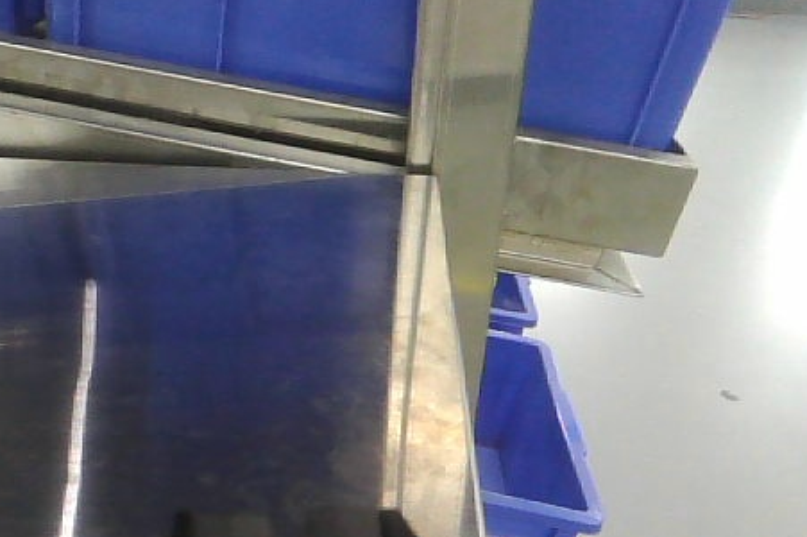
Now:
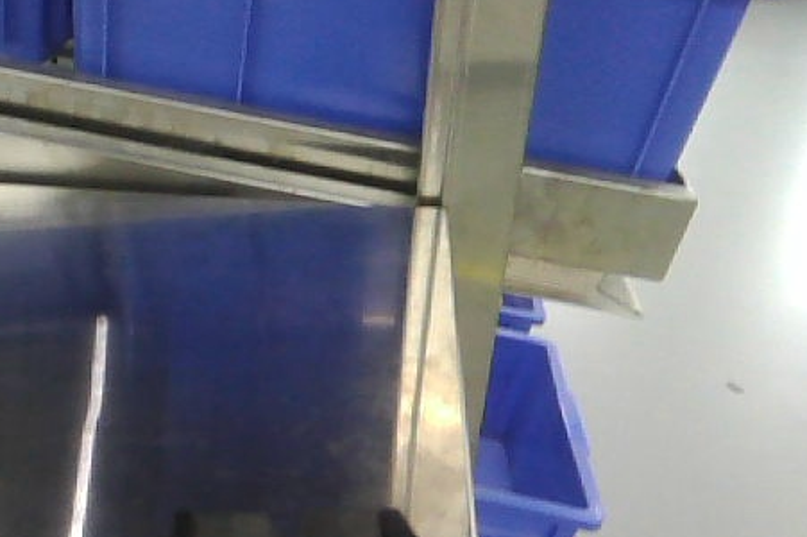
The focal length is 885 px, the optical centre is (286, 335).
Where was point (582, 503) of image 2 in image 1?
[581, 506]
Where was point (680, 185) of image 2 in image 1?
[680, 154]
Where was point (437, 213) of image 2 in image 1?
[427, 180]
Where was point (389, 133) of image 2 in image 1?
[375, 103]
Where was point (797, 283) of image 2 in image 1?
[787, 291]
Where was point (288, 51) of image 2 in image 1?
[270, 17]
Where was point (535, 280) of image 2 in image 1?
[531, 258]
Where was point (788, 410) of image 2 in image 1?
[783, 416]
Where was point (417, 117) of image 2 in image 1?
[405, 87]
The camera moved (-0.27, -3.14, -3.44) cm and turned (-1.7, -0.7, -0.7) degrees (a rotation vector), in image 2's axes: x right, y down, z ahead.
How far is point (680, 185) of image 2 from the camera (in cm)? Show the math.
Match in image 1: (680, 154)
Lens distortion: small
Corrected for the turn = (680, 154) rotated by (1.7, 0.7, 0.7) degrees = (698, 130)
Disparity in y = 130 - 185 = -55 px
Pixels from centre = 130 - 335 = -205 px
Depth = (focal length * move down - pixels from centre * move ahead) / disparity = (885 * (-3.14) - (-205) * (-3.44)) / (-55) = (-2778.9 - 705.2) / (-55) = -3484.1 / (-55) = 63.3 cm
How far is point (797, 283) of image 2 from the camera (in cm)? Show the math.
Match in image 1: (787, 291)
Lens distortion: small
Corrected for the turn = (787, 291) rotated by (1.7, 0.7, 0.7) degrees = (803, 270)
Disparity in y = 270 - 283 = -13 px
Pixels from centre = 270 - 335 = -65 px
Depth = (focal length * move down - pixels from centre * move ahead) / disparity = (885 * (-3.14) - (-65) * (-3.44)) / (-13) = (-2778.9 - 223.6) / (-13) = -3002.5 / (-13) = 231.0 cm
